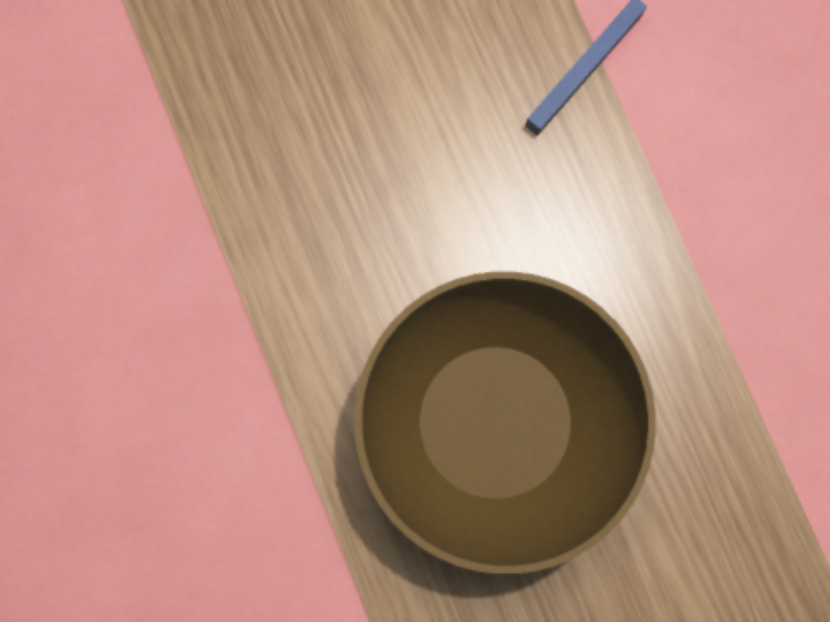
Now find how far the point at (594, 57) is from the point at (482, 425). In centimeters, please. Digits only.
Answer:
18.9
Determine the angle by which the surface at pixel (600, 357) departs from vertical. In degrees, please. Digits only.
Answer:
20
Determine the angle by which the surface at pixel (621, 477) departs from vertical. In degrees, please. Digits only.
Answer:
13
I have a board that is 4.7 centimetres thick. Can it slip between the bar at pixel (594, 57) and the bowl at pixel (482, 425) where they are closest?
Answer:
Yes
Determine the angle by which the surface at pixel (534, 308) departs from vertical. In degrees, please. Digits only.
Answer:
20
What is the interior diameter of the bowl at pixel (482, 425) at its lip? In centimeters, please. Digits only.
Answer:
12.1
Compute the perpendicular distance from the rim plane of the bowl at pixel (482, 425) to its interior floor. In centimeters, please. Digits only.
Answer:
6.6
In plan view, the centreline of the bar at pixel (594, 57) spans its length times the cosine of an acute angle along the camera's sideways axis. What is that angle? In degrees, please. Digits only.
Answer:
49
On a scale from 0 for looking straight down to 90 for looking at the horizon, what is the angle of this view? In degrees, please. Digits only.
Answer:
7
